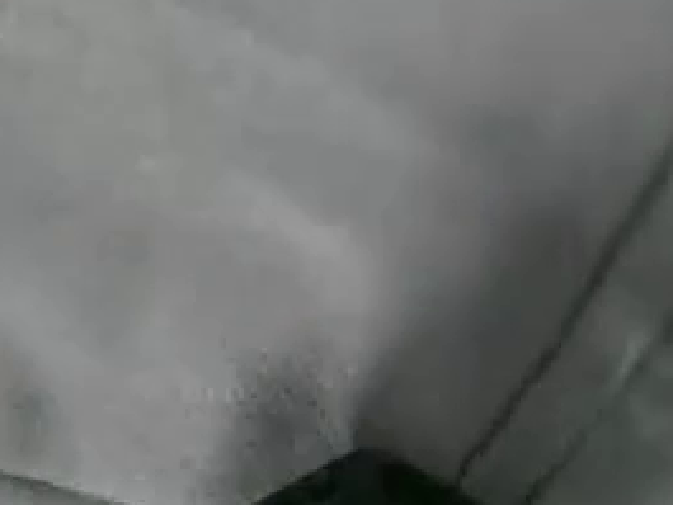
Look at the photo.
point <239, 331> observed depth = 13 centimetres
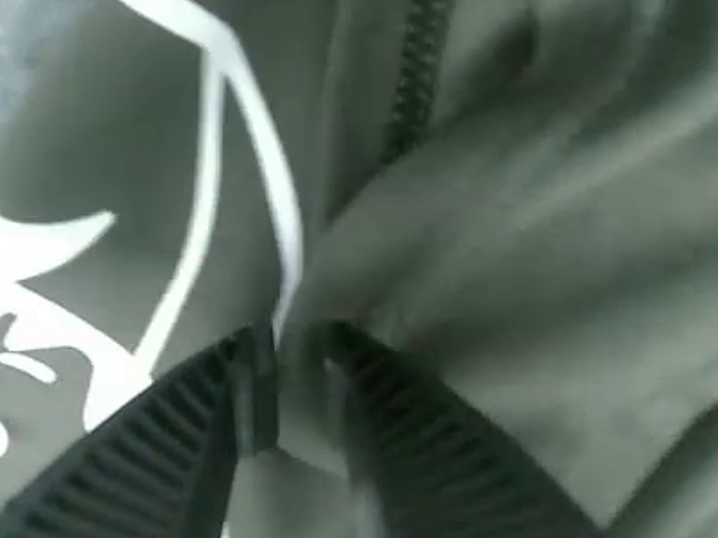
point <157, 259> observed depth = 12 centimetres
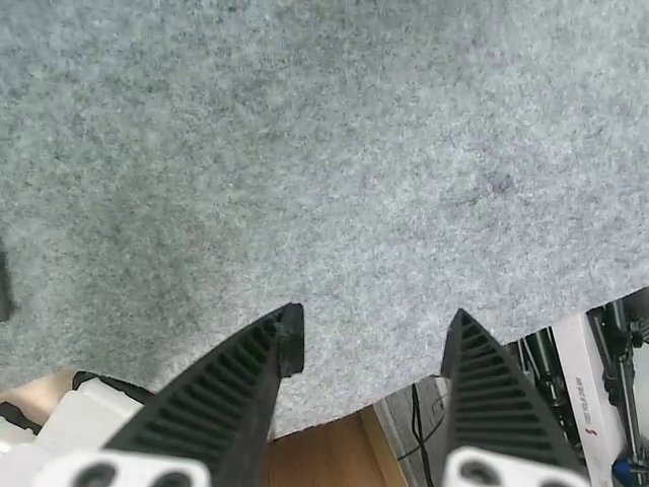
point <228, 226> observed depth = 25 centimetres
